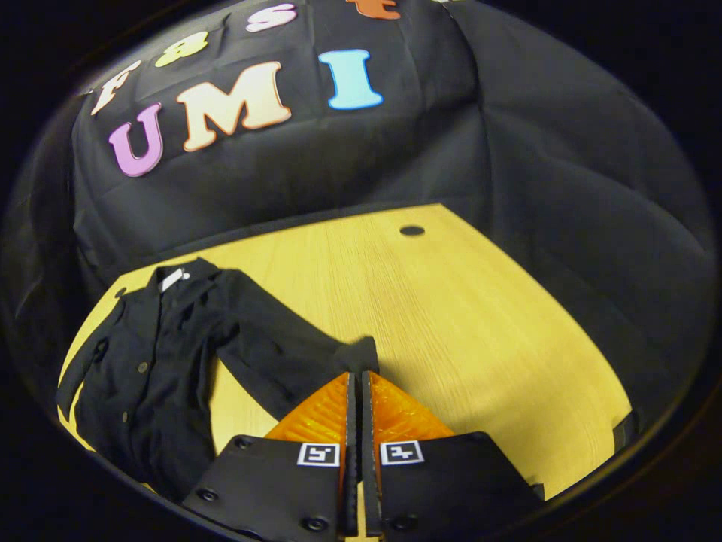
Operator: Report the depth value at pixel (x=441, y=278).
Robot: 37.7 centimetres
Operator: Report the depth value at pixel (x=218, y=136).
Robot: 56.7 centimetres
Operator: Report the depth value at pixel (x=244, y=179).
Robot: 68.3 centimetres
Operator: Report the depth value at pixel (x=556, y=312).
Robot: 27.8 centimetres
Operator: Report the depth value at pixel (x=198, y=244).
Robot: 77.9 centimetres
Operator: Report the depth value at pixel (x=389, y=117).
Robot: 62.2 centimetres
